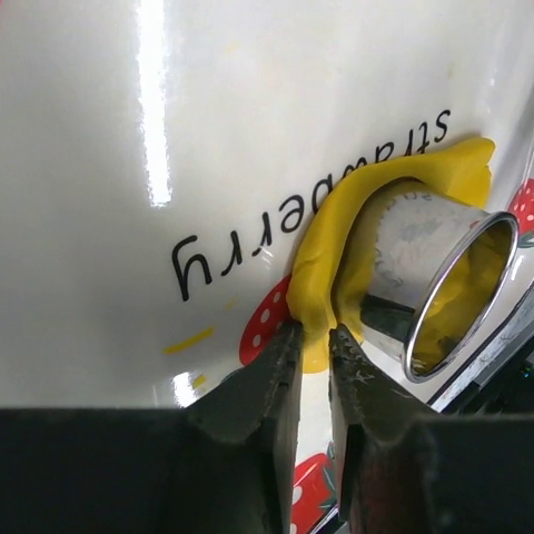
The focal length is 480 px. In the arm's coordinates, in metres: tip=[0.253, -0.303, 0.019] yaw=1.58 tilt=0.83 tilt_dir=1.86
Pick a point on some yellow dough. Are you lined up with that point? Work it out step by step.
Yellow dough: at (326, 250)
Where the gripper would land if it went straight down: (312, 332)
Error right in the image ≈ 0.006 m
Error up in the image ≈ 0.028 m
Image right, in the arm's axes = (cos(yaw), sin(yaw)) = (cos(1.58), sin(1.58)) = (-0.009, 1.000)
Image up, in the arm's axes = (-sin(yaw), cos(yaw)) = (-1.000, -0.009)
Move = error right × image right + error up × image up = 0.006 × (-0.009, 1.000) + 0.028 × (-1.000, -0.009) = (-0.028, 0.006) m
Goal = tip + move = (0.253, -0.303) + (-0.028, 0.006) = (0.225, -0.297) m
Length of the move = √((-0.028)² + 0.006²) = 0.029 m
Lined up (within 0.02 m)? 0.029 ≥ 0.02, so no
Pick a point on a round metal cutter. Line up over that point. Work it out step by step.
Round metal cutter: at (435, 279)
Where the gripper would land if it went straight down: (312, 332)
Error right in the image ≈ 0.019 m
Error up in the image ≈ 0.026 m
Image right, in the arm's axes = (cos(yaw), sin(yaw)) = (cos(1.58), sin(1.58)) = (-0.009, 1.000)
Image up, in the arm's axes = (-sin(yaw), cos(yaw)) = (-1.000, -0.009)
Move = error right × image right + error up × image up = 0.019 × (-0.009, 1.000) + 0.026 × (-1.000, -0.009) = (-0.026, 0.019) m
Goal = tip + move = (0.253, -0.303) + (-0.026, 0.019) = (0.227, -0.284) m
Length of the move = √((-0.026)² + 0.019²) = 0.032 m
Already lined up (within 0.02 m)? 0.032 ≥ 0.02, so no
